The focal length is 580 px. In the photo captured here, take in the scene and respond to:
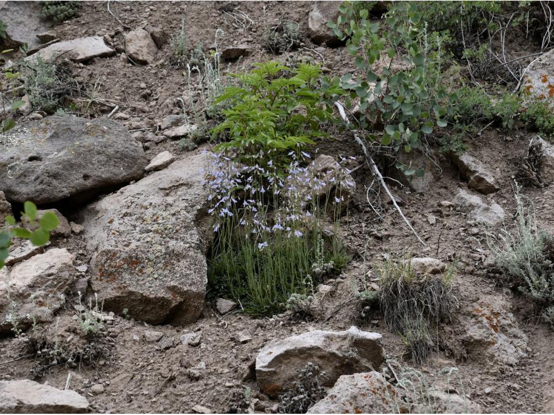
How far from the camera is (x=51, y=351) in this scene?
3.57 m

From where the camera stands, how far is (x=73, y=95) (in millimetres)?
5903

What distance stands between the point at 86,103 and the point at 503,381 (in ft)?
15.0

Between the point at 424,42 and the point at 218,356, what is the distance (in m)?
3.62

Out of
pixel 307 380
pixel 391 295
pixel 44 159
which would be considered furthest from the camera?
pixel 44 159

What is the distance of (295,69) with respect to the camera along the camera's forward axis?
5.25m

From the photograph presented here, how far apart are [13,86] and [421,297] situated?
4.42 meters

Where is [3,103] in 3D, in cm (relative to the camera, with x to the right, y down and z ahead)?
(-251, -96, 536)

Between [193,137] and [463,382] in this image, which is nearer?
[463,382]

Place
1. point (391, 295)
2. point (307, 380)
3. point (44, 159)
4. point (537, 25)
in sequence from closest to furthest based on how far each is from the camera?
1. point (307, 380)
2. point (391, 295)
3. point (44, 159)
4. point (537, 25)

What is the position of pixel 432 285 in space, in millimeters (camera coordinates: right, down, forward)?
(1024, 510, 3776)

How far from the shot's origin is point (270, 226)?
471cm

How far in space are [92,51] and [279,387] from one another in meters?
4.66

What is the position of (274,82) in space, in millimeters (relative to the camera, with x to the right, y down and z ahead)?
(-20, -1054, 4849)

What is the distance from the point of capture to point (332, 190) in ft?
16.0

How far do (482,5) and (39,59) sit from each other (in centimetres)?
442

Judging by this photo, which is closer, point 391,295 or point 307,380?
point 307,380

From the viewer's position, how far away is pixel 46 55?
632 cm

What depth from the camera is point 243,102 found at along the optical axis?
193 inches

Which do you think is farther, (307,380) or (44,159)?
(44,159)

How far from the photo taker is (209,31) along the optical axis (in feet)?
22.3

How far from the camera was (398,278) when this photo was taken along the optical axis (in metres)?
3.79

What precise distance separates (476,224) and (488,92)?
1653mm
